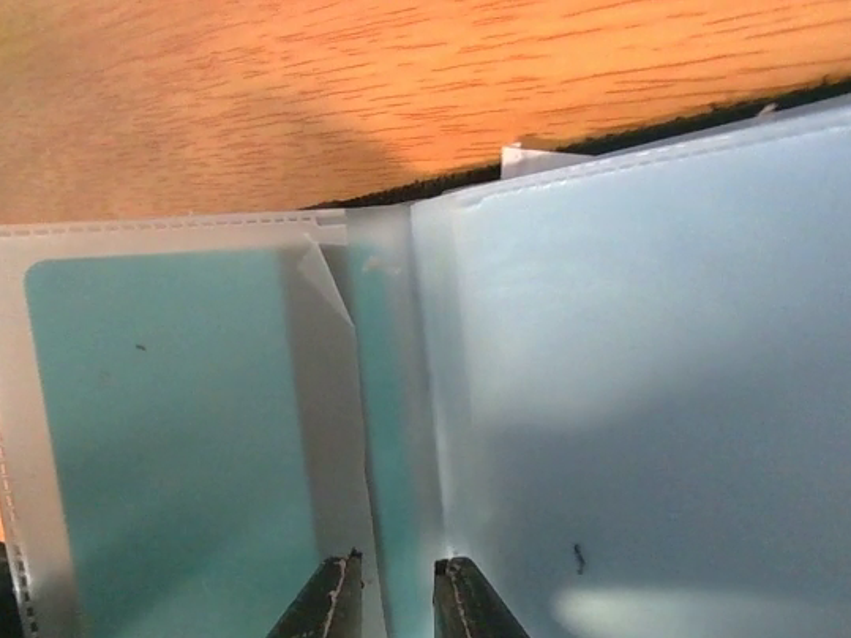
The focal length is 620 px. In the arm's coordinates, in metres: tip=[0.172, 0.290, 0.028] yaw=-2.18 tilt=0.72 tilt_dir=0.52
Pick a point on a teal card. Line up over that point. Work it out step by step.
Teal card: pixel (163, 472)
Where the gripper would land: (434, 567)
Offset right in the picture ≈ -0.022 m
Offset up in the picture ≈ 0.020 m
Picture right, in the arm's axes = (cos(yaw), sin(yaw)) = (cos(-2.18), sin(-2.18)) = (-0.572, -0.820)
Picture up, in the arm's axes = (-sin(yaw), cos(yaw)) = (0.820, -0.572)
Move = offset right × picture right + offset up × picture up = -0.022 × (-0.572, -0.820) + 0.020 × (0.820, -0.572) = (0.029, 0.007) m
New position = tip + move = (0.172, 0.290) + (0.029, 0.007) = (0.201, 0.297) m
Length of the move = √(0.029² + 0.007²) = 0.030 m
Already lined up (within 0.02 m)? 0.030 ≥ 0.02, so no
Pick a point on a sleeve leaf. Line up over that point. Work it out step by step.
Sleeve leaf: pixel (389, 472)
Where the gripper would land: (434, 567)
Offset right in the picture ≈ -0.008 m
Offset up in the picture ≈ 0.015 m
Picture right, in the arm's axes = (cos(yaw), sin(yaw)) = (cos(-2.18), sin(-2.18)) = (-0.572, -0.820)
Picture up, in the arm's axes = (-sin(yaw), cos(yaw)) = (0.820, -0.572)
Move = offset right × picture right + offset up × picture up = -0.008 × (-0.572, -0.820) + 0.015 × (0.820, -0.572) = (0.017, -0.002) m
New position = tip + move = (0.172, 0.290) + (0.017, -0.002) = (0.189, 0.288) m
Length of the move = √(0.017² + (-0.002)²) = 0.017 m
Already lined up (within 0.02 m)? 0.017 < 0.02, so yes
